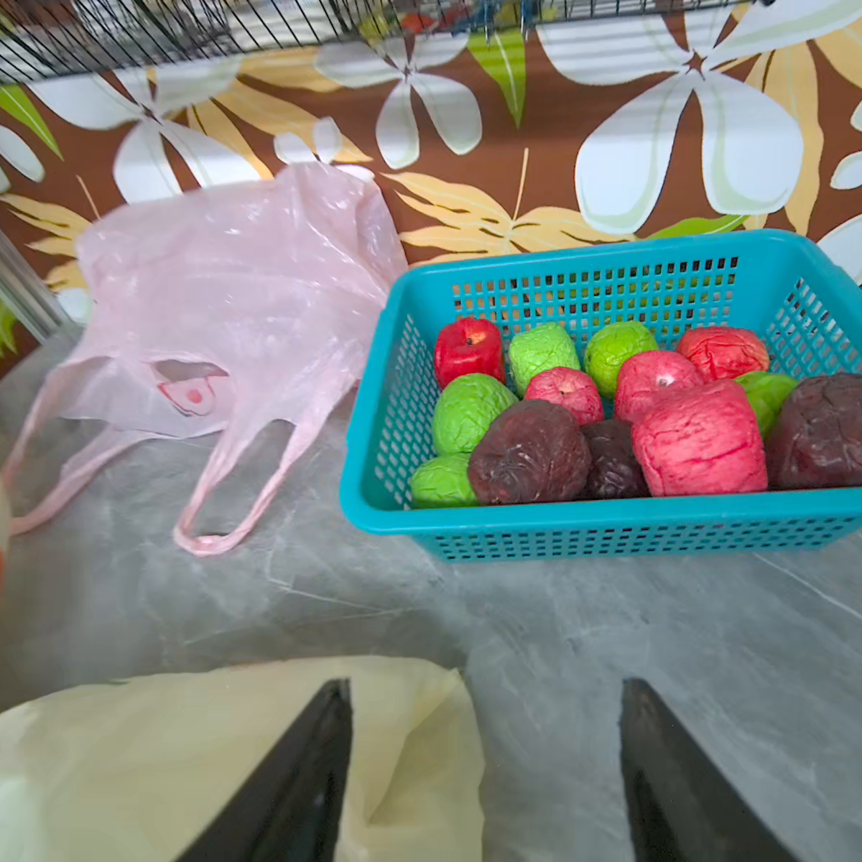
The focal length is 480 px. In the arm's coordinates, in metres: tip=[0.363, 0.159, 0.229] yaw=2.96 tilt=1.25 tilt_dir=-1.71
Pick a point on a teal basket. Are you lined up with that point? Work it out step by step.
Teal basket: at (753, 279)
Where the gripper would land if it went straight down: (532, 856)
Offset right in the picture ≈ 0.218 m
Offset up in the picture ≈ 0.355 m
Picture right, in the arm's axes = (cos(yaw), sin(yaw)) = (cos(2.96), sin(2.96)) = (-0.984, 0.181)
Picture up, in the arm's axes = (-sin(yaw), cos(yaw)) = (-0.181, -0.984)
Move = offset right × picture right + offset up × picture up = 0.218 × (-0.984, 0.181) + 0.355 × (-0.181, -0.984) = (-0.279, -0.310) m
Goal = tip + move = (0.363, 0.159) + (-0.279, -0.310) = (0.084, -0.151) m
Length of the move = √((-0.279)² + (-0.310)²) = 0.417 m
Lined up (within 0.02 m)? 0.417 ≥ 0.02, so no
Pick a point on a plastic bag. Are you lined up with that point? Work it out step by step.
Plastic bag: at (241, 279)
Where the gripper would land if it went straight down: (532, 856)
Offset right in the picture ≈ -0.234 m
Offset up in the picture ≈ 0.365 m
Picture right, in the arm's axes = (cos(yaw), sin(yaw)) = (cos(2.96), sin(2.96)) = (-0.984, 0.181)
Picture up, in the arm's axes = (-sin(yaw), cos(yaw)) = (-0.181, -0.984)
Move = offset right × picture right + offset up × picture up = -0.234 × (-0.984, 0.181) + 0.365 × (-0.181, -0.984) = (0.164, -0.402) m
Goal = tip + move = (0.363, 0.159) + (0.164, -0.402) = (0.527, -0.243) m
Length of the move = √(0.164² + (-0.402)²) = 0.434 m
Lined up (within 0.02 m)? 0.434 ≥ 0.02, so no
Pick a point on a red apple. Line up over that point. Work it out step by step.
Red apple: at (471, 339)
Where the gripper would land if it went straight down: (532, 856)
Offset right in the picture ≈ -0.030 m
Offset up in the picture ≈ 0.323 m
Picture right, in the arm's axes = (cos(yaw), sin(yaw)) = (cos(2.96), sin(2.96)) = (-0.984, 0.181)
Picture up, in the arm's axes = (-sin(yaw), cos(yaw)) = (-0.181, -0.984)
Move = offset right × picture right + offset up × picture up = -0.030 × (-0.984, 0.181) + 0.323 × (-0.181, -0.984) = (-0.029, -0.323) m
Goal = tip + move = (0.363, 0.159) + (-0.029, -0.323) = (0.334, -0.164) m
Length of the move = √((-0.029)² + (-0.323)²) = 0.324 m
Lined up before the move (within 0.02 m)? 0.324 ≥ 0.02, so no
